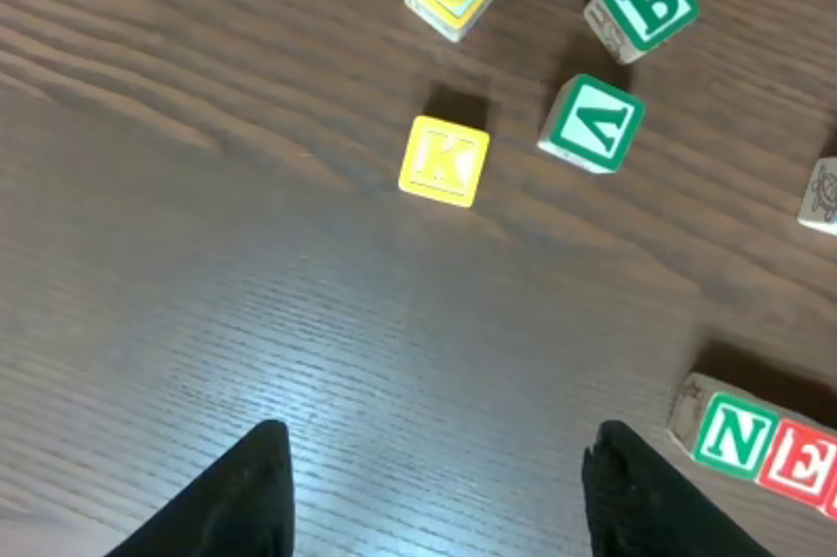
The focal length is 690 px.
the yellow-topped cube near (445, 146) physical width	3.0 cm.
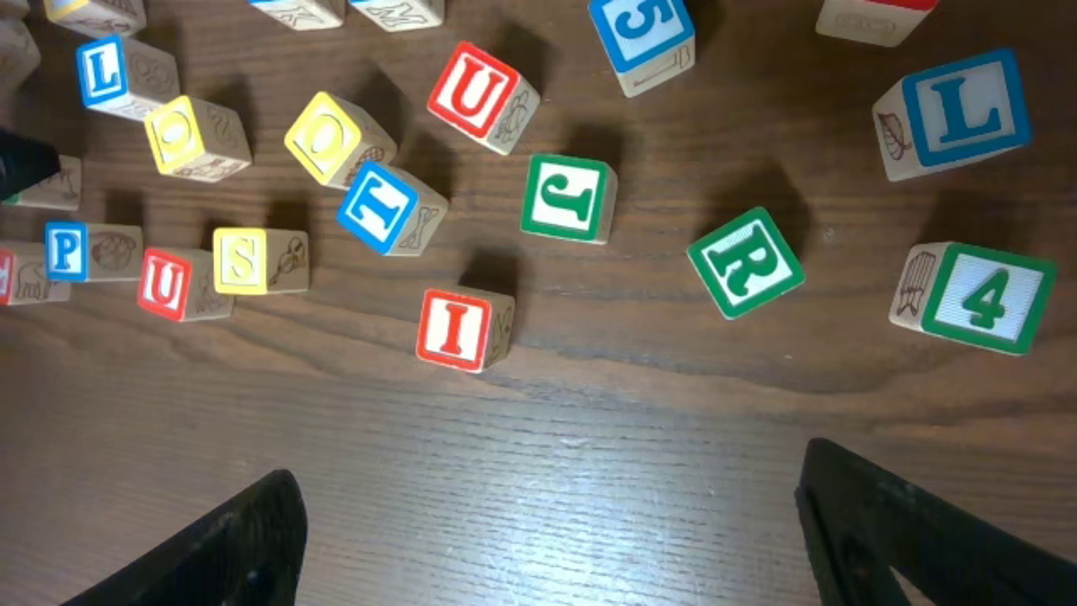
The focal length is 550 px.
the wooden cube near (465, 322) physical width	3.9 cm.
